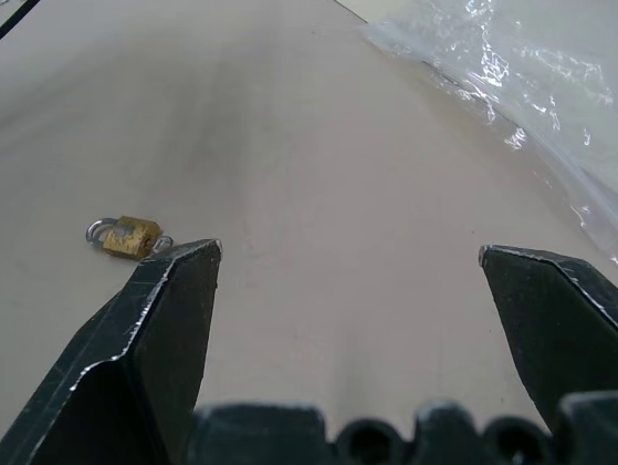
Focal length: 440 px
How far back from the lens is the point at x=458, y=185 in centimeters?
24.8 centimeters
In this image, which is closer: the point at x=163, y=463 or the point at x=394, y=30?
the point at x=163, y=463
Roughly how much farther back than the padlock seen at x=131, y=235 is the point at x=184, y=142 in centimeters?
5.7 centimeters
